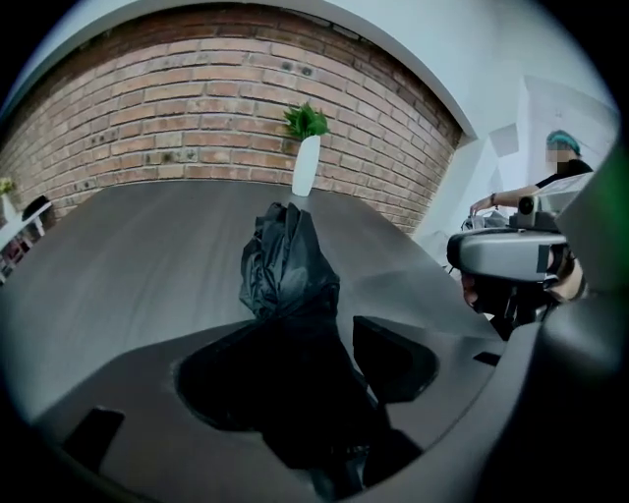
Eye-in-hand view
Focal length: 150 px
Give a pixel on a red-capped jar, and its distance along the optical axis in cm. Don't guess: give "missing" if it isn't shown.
missing
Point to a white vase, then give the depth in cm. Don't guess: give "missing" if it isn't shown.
306,166, 45.4 cm
